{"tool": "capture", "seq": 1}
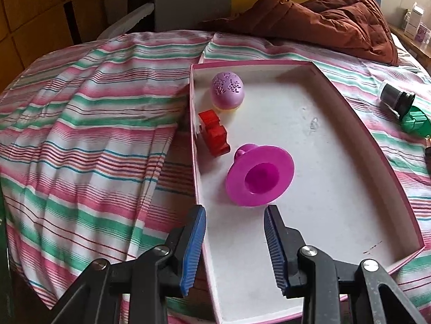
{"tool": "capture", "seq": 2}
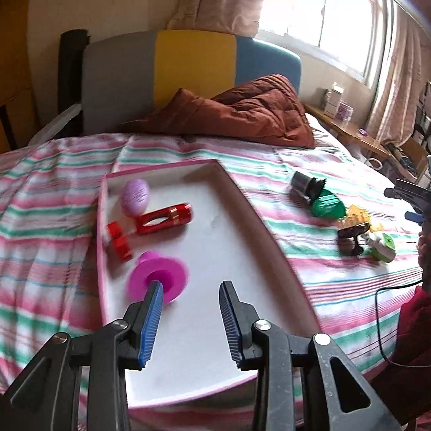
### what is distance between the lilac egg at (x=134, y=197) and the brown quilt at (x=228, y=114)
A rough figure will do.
0.30 m

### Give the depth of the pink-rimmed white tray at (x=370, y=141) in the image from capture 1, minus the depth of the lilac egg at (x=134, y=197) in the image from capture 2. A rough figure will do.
-0.05 m

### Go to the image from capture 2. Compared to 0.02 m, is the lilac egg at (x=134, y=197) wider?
yep

